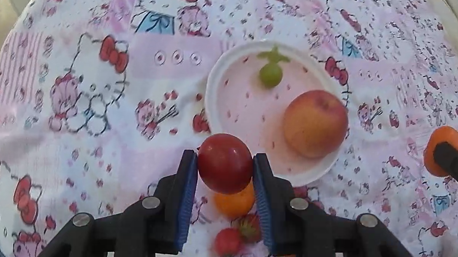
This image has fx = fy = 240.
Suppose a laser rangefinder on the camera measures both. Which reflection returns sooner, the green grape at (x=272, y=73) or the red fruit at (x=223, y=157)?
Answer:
the red fruit
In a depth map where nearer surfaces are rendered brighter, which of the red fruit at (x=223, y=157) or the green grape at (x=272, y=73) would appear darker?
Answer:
the green grape
